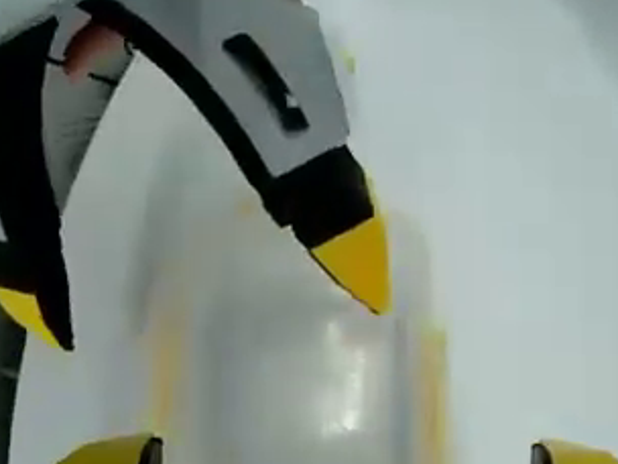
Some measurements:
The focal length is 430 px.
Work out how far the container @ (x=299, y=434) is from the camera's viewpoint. 212 mm
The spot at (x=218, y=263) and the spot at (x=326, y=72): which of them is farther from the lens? the spot at (x=218, y=263)
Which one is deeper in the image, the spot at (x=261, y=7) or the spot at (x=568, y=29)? the spot at (x=568, y=29)
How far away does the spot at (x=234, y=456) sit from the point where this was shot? 207 mm
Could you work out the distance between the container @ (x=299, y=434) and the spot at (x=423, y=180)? 181 mm
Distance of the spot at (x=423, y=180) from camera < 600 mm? yes
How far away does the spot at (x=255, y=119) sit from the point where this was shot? 92 mm
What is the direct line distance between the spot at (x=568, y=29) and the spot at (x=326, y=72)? 459 mm
